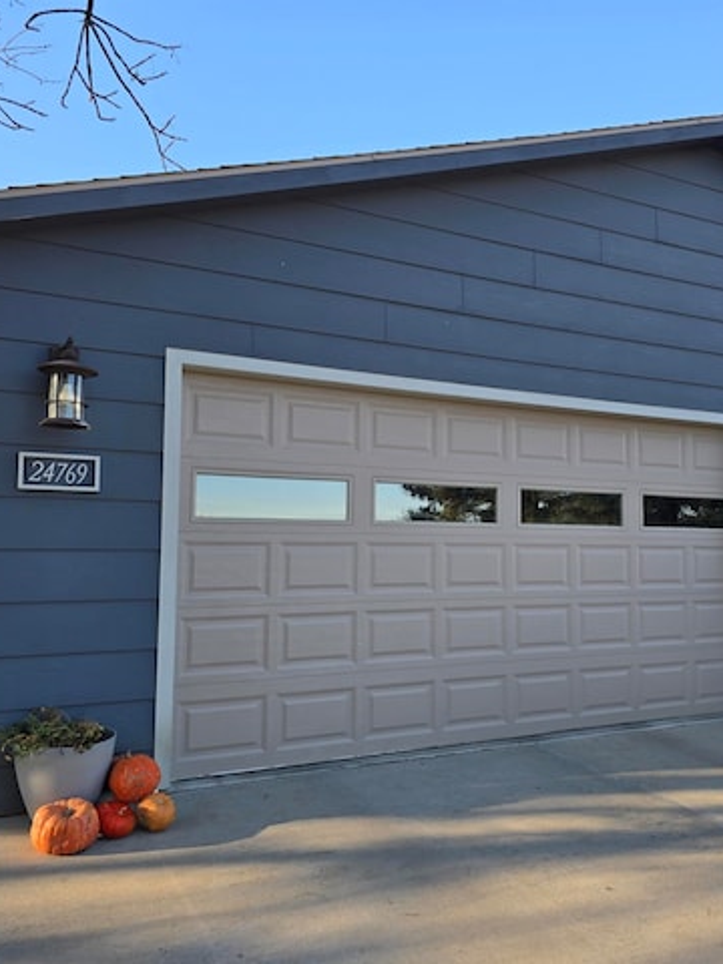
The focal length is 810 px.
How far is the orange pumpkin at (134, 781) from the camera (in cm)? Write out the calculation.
Edges: (107, 777), (162, 777)
Actual size ≈ 24.7 cm
Apparent size = 162 − 107 = 55 px
Depth = focal length × actual size / apparent size = 810 × 24.7 / 55 = 363.8 cm
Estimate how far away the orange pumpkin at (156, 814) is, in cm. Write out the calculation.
Edges: (156, 791), (156, 833)
Actual size ≈ 18.4 cm
Apparent size = 833 − 791 = 42 px
Depth = focal length × actual size / apparent size = 810 × 18.4 / 42 = 354.9 cm
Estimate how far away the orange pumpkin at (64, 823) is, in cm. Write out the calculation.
Edges: (29, 827), (99, 827)
Actual size ≈ 28.8 cm
Apparent size = 99 − 29 = 70 px
Depth = focal length × actual size / apparent size = 810 × 28.8 / 70 = 333.3 cm
